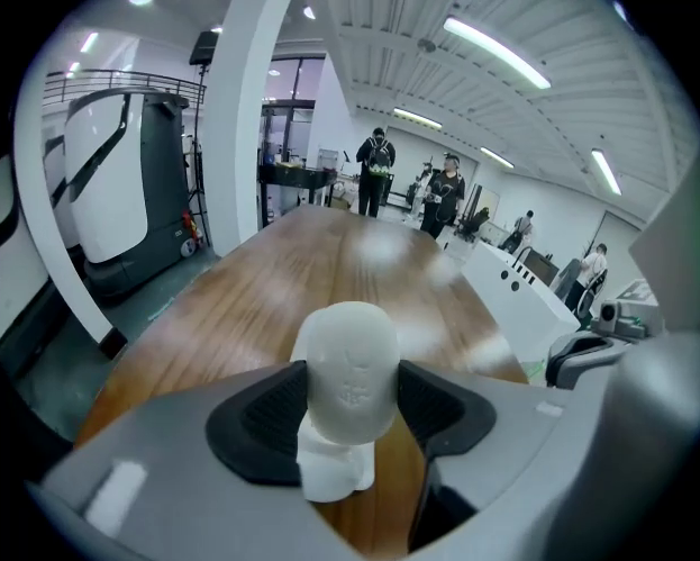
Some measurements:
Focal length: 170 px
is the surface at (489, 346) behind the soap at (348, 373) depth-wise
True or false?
true

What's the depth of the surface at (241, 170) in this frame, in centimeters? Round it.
71 centimeters

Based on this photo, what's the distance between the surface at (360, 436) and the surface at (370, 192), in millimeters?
3138 millimeters

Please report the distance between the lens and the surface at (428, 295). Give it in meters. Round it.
0.33 meters

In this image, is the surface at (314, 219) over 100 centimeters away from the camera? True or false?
false

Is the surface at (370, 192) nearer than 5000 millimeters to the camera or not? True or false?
true

